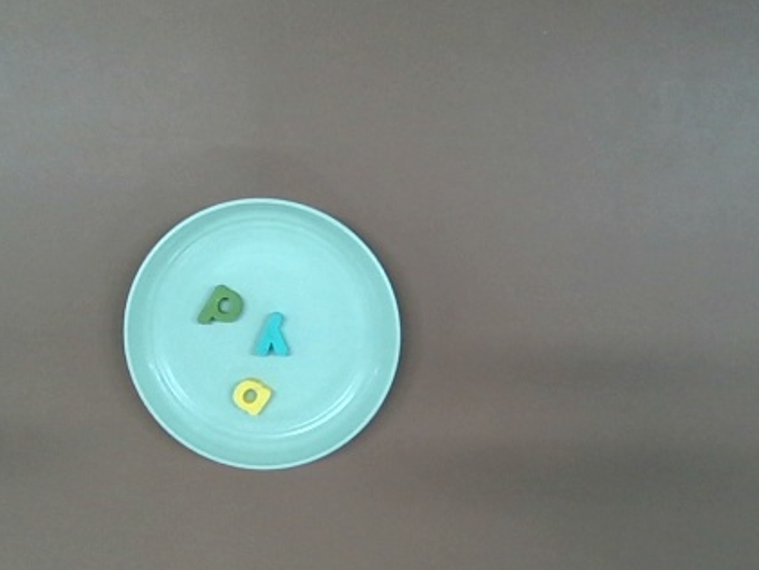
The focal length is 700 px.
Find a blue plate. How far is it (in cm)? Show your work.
Pixel: (294, 264)
Edges: (125, 333), (399, 333)
Size in the image = 399 − 125 = 274 px
Real size ≈ 19.7 cm
Depth = focal length × real size ÷ size in the image = 700 × 19.7 ÷ 274 = 50.3 cm
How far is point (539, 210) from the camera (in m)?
0.503
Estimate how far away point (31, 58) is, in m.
0.489
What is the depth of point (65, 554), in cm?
56.6
